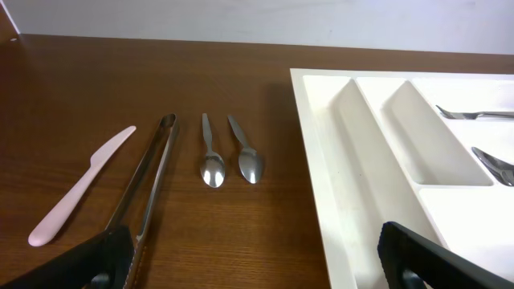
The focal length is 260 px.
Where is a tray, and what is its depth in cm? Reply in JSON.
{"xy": [389, 176], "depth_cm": 26.5}
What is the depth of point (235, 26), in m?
0.563
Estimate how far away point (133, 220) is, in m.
0.254
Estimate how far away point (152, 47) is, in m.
0.547
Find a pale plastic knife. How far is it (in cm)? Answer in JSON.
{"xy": [45, 231], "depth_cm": 23.7}
